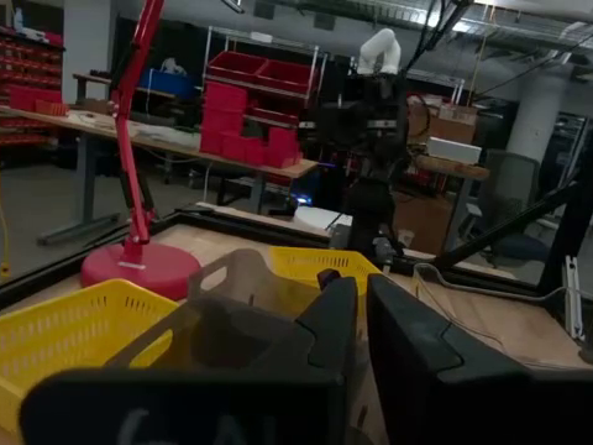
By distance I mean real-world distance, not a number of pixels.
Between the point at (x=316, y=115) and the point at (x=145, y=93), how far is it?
~4.16 metres

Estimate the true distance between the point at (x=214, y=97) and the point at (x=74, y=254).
It comes to 1.87 metres.

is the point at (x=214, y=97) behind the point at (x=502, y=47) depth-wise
nope

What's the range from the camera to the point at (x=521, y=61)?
Its depth is about 4.42 metres.

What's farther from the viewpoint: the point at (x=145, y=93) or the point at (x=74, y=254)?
The point at (x=145, y=93), I'd say.

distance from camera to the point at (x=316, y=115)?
Looks like 0.56 metres.

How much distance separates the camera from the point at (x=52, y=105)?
About 2.40 metres from the camera.

